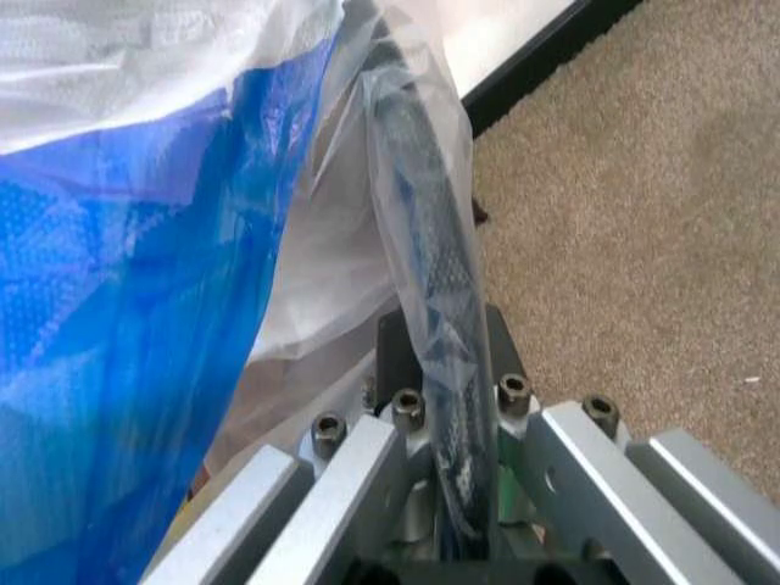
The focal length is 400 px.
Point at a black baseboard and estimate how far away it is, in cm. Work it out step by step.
Location: (480, 102)
Endpoints: (533, 38), (556, 66)
Apparent size = sqrt((556 - 533)^2 + (66 - 38)^2) = 36 px
True size: about 4.0 cm
Depth = focal length * true size / apparent size = 400 * 4.0 / 36 = 44.4 cm
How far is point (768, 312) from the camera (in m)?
0.31
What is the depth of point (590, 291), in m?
0.38
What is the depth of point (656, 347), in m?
0.34
